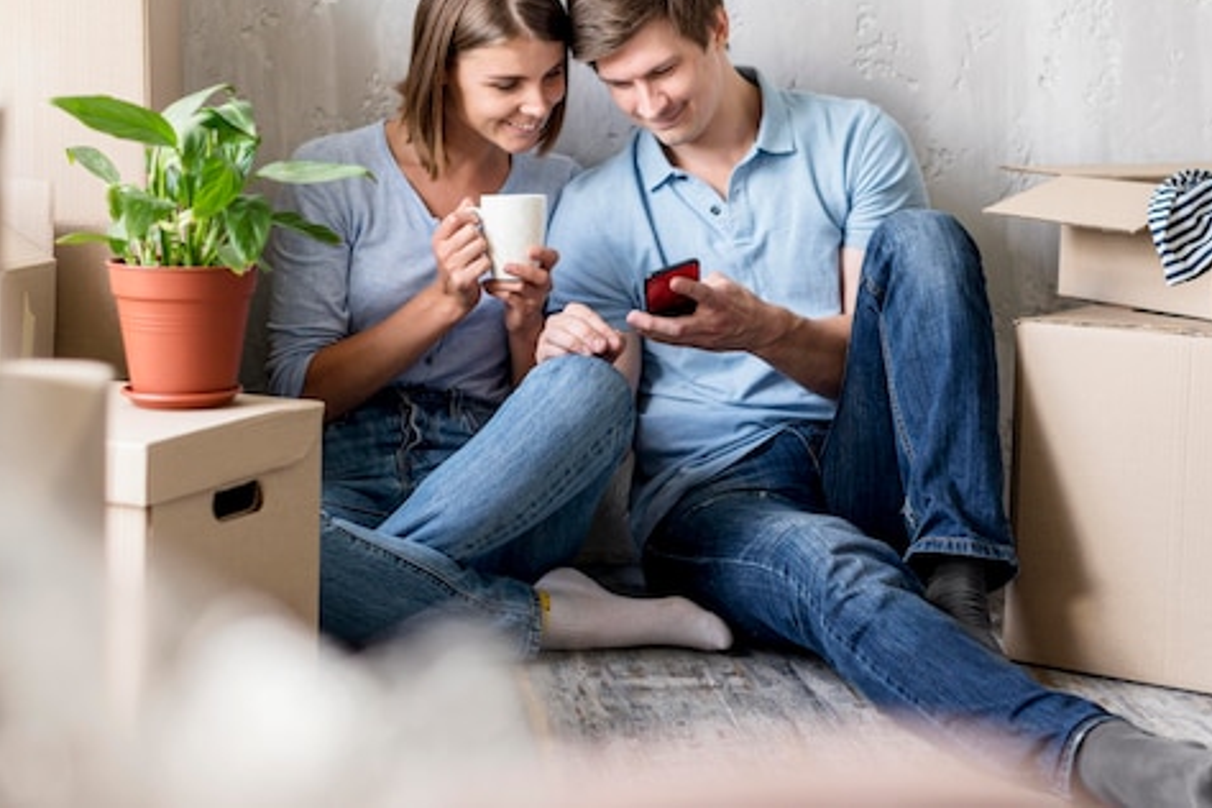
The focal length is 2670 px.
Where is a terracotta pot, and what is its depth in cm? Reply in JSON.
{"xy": [182, 331], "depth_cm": 294.3}
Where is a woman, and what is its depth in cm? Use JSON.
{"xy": [458, 346], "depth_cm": 364.6}
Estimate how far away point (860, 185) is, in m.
3.635
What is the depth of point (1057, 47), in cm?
396.0
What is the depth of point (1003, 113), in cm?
396.9
